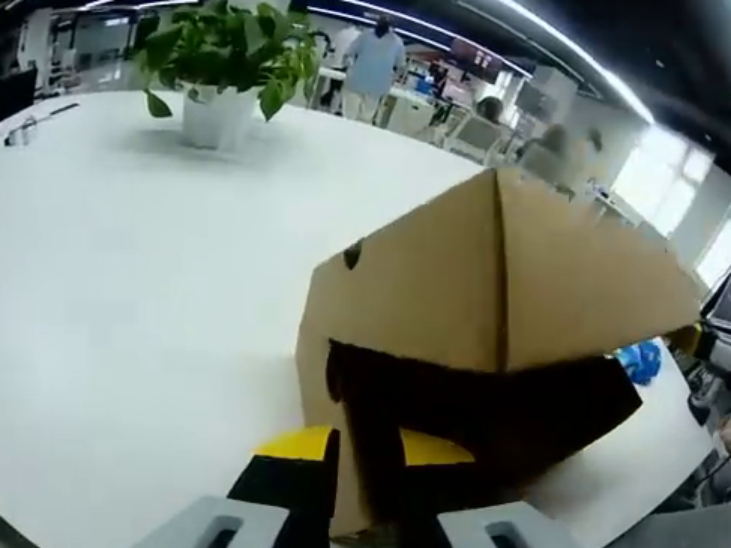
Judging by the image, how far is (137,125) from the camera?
1.784ft

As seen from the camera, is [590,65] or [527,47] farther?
[527,47]

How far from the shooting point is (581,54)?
8.806 ft

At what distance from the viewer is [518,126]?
2.987 meters

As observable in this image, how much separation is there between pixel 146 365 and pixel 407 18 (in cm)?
619.9

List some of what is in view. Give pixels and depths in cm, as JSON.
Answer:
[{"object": "white table", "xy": [98, 311], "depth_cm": 20.8}]

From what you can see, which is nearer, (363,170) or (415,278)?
(415,278)

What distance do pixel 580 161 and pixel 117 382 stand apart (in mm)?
3944

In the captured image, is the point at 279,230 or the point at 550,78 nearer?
the point at 279,230

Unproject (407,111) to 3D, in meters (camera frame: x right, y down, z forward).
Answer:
(0.403, -1.567, 2.756)

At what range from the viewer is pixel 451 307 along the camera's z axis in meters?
0.068

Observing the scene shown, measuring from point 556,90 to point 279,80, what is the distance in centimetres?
552.3

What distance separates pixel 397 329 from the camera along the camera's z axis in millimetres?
86

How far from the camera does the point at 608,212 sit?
127.43 inches

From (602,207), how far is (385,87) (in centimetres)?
318.8

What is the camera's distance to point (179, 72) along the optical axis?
37.6 cm

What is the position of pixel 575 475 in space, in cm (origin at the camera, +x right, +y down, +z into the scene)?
(21.5, 20.3, 22.1)

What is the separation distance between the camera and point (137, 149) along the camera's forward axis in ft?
1.477
